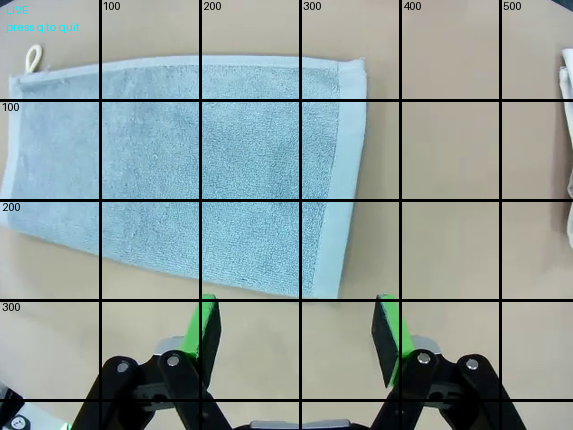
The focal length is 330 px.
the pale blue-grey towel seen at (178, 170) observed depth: 0.25 metres
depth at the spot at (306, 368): 0.26 metres
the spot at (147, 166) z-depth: 0.25 metres
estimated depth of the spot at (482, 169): 0.22 metres
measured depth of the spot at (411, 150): 0.22 metres
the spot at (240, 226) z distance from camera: 0.25 metres
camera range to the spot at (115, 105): 0.24 metres
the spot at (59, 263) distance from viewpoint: 0.28 metres
